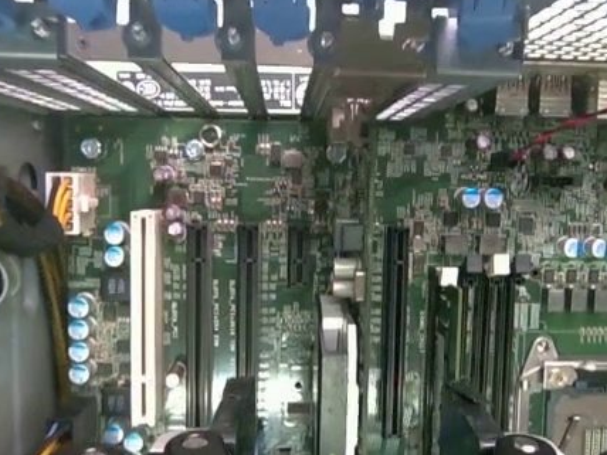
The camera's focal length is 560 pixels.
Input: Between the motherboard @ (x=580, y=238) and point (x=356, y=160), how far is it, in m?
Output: Estimated: 0.107m.
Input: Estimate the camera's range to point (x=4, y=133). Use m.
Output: Looks like 0.194m.
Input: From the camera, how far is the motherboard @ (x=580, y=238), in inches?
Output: 9.3in from the camera.
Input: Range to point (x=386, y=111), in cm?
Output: Roughly 19.5cm from the viewpoint.
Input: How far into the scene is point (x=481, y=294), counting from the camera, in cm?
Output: 23.1cm.
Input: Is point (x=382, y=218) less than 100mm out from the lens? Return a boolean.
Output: false
